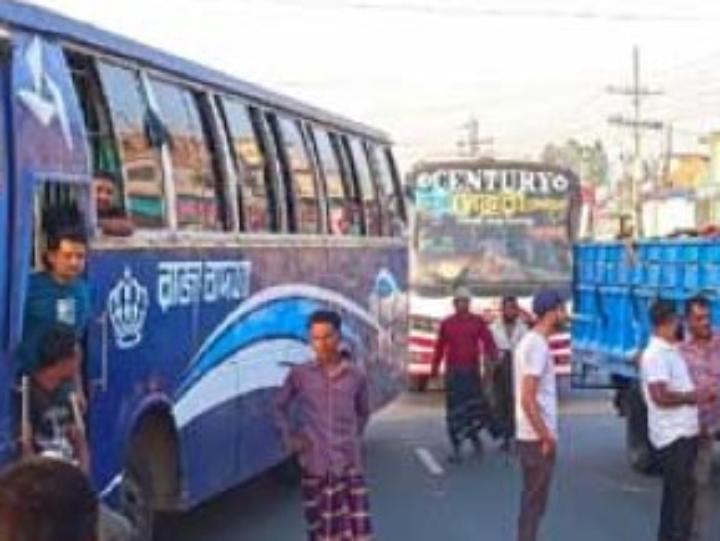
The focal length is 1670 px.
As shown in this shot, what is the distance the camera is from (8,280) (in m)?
7.66

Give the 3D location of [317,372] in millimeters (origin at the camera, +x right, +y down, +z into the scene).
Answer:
(-229, 563, 9192)

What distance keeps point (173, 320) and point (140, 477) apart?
1043 millimetres

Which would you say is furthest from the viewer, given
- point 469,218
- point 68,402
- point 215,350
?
point 469,218

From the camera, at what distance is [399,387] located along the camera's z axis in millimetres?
18729

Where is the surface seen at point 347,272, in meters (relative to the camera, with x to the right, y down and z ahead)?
(-0.11, 0.03, 15.76)

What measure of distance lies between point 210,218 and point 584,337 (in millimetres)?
7477

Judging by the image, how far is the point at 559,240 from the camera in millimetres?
23700

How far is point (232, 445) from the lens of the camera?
11700 mm

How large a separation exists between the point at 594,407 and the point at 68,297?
1516cm

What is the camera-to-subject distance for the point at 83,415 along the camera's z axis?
28.0ft

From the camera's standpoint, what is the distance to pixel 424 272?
77.2 ft

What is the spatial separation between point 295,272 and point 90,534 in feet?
36.4

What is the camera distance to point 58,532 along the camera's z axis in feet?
8.61

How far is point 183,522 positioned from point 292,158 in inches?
125

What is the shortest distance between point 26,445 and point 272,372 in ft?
16.7

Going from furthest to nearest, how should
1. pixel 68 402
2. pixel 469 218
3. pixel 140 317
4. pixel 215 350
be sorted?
1. pixel 469 218
2. pixel 215 350
3. pixel 140 317
4. pixel 68 402

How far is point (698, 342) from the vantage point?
10.5m

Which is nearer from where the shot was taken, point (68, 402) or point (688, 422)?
point (68, 402)

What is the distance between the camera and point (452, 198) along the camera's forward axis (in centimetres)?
2364

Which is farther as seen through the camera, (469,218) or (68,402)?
(469,218)

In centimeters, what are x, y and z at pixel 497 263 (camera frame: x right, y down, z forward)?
(194, -10, 2343)
